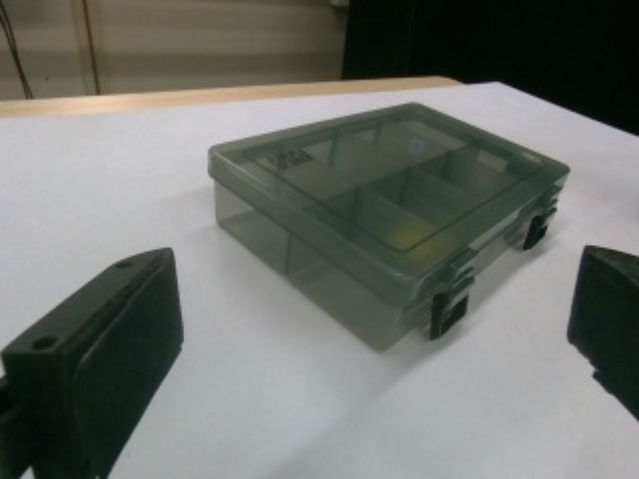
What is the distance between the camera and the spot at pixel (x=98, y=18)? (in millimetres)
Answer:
1274 millimetres
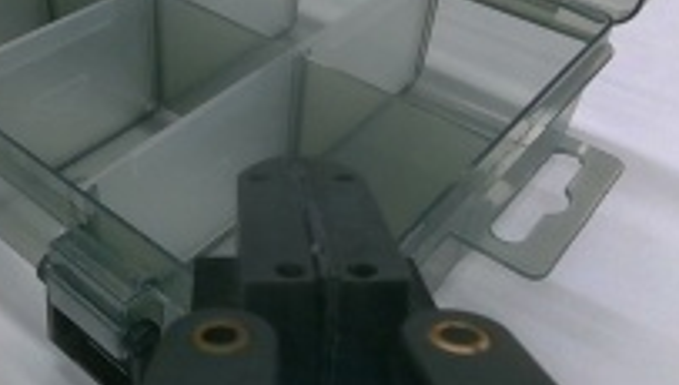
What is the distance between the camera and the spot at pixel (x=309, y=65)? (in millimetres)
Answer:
162 millimetres
